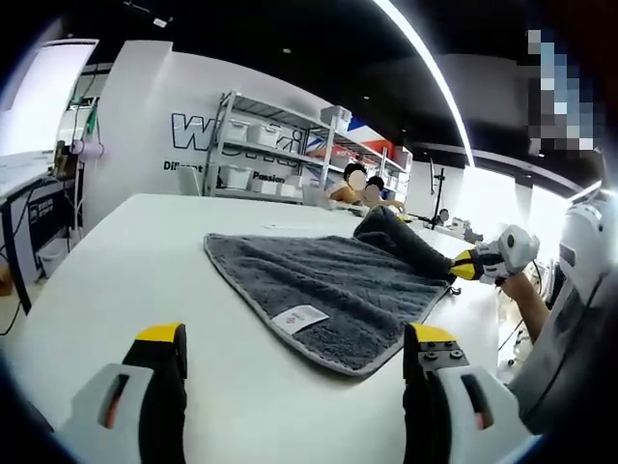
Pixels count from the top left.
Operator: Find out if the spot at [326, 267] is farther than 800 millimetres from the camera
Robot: No.
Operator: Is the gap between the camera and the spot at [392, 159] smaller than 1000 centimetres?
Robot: Yes.
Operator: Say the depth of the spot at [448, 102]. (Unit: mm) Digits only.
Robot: 2078
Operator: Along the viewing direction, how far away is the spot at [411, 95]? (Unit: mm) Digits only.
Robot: 2584
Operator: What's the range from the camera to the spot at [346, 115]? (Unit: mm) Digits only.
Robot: 2722
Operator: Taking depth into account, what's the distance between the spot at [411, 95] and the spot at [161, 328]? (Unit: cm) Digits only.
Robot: 403.1
